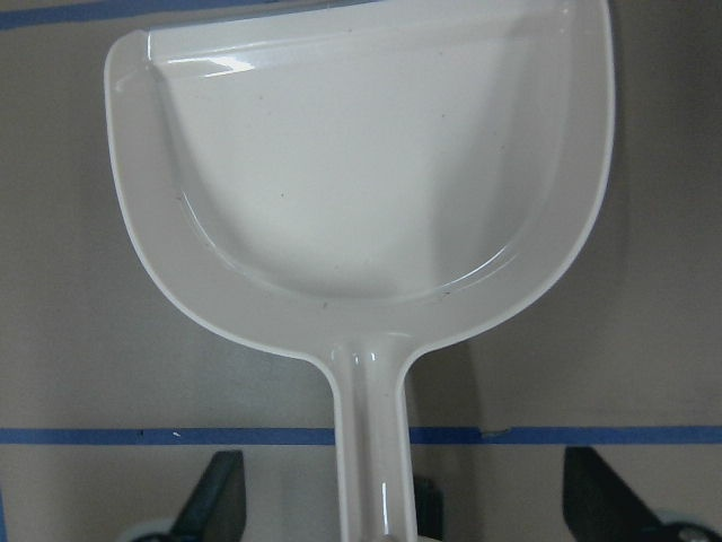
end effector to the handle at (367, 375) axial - 58 mm.
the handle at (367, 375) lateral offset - Left 11 mm.
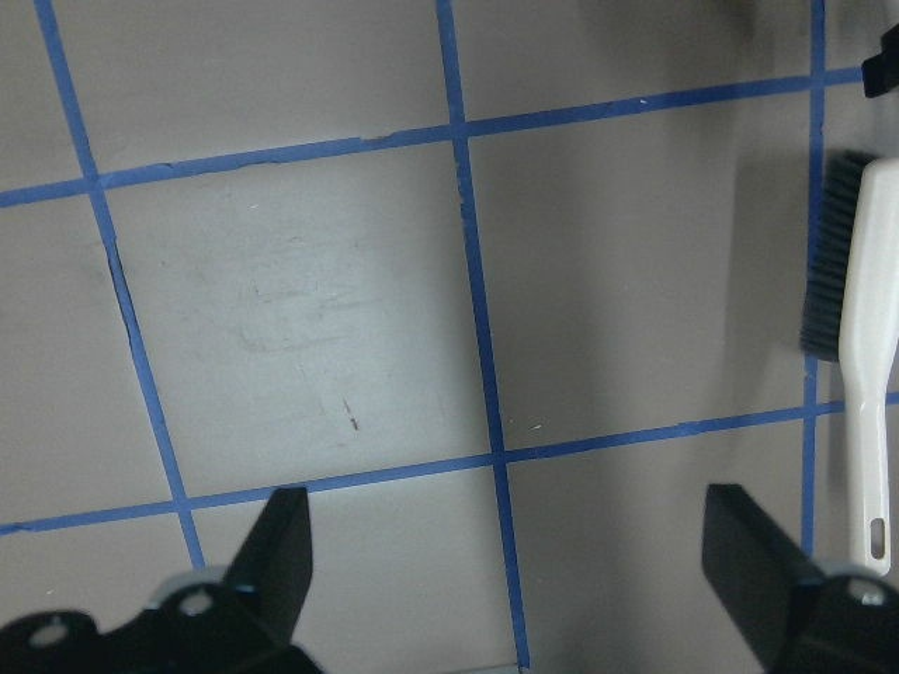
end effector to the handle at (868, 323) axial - 274 mm.
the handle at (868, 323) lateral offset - Right 246 mm.
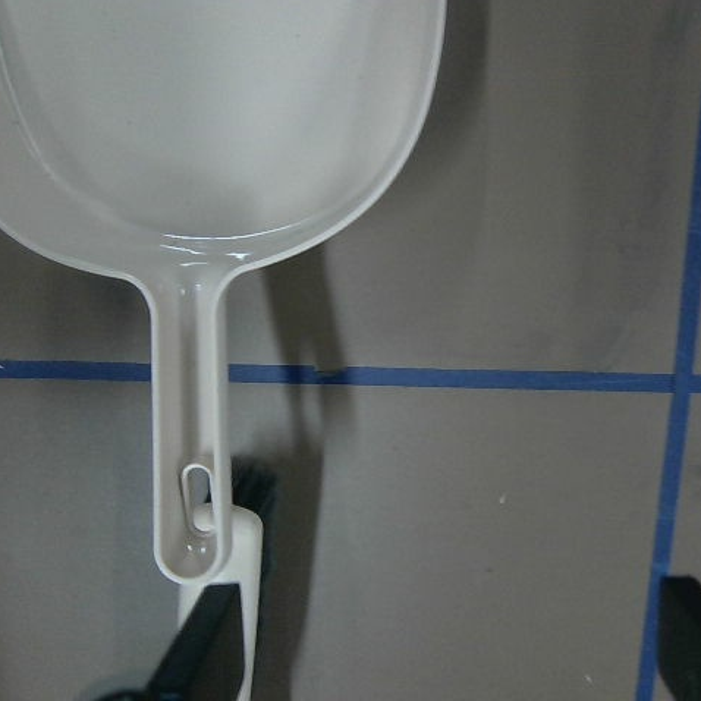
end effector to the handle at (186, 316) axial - 133 mm.
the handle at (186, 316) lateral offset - Left 102 mm.
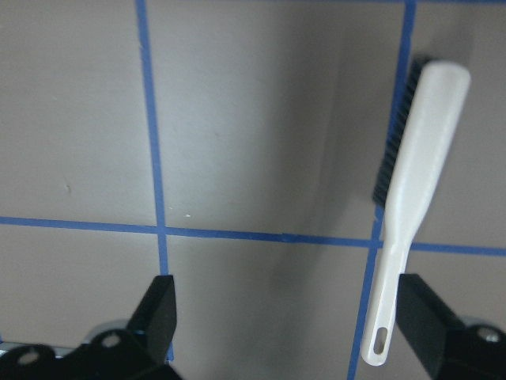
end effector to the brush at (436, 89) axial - 158 mm.
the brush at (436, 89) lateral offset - Right 126 mm.
